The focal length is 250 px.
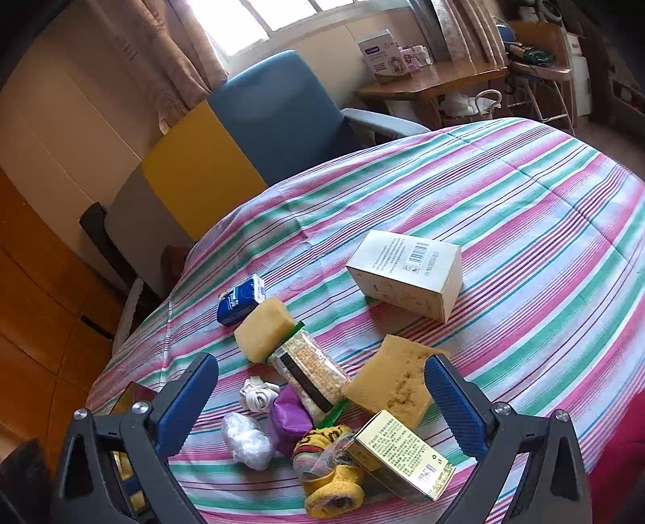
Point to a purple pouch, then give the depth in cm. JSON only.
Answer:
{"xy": [288, 415], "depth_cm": 18.2}

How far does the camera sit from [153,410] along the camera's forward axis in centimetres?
6.3

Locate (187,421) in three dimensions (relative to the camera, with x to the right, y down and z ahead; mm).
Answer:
(-50, 53, 73)

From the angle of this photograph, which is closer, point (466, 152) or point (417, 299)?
point (417, 299)

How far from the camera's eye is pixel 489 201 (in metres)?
0.24

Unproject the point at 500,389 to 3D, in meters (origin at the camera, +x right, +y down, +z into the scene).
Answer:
(0.139, 0.084, 0.139)

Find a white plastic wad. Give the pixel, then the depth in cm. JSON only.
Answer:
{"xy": [246, 439], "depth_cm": 18.4}

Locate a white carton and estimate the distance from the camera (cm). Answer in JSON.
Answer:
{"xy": [407, 274], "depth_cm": 19.2}

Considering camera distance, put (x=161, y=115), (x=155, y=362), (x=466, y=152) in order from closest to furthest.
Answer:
1. (x=466, y=152)
2. (x=155, y=362)
3. (x=161, y=115)

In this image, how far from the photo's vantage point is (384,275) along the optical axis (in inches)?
7.99

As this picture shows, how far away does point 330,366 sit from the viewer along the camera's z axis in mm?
212

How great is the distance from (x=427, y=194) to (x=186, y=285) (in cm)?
47.1

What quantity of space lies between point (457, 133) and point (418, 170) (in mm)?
149

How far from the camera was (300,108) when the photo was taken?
708 mm

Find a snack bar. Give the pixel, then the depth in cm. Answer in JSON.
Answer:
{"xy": [308, 371], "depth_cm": 21.6}

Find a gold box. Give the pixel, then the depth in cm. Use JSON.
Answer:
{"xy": [403, 456], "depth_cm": 11.6}

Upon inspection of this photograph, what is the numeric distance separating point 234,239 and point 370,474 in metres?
0.40

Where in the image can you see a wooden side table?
(435,81)

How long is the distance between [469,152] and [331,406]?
0.41 m

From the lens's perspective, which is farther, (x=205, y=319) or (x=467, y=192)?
(x=205, y=319)

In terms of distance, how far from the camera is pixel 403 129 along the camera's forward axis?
476mm

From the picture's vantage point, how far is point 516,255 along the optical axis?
19.2 centimetres

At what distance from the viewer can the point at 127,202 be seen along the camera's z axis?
782 mm
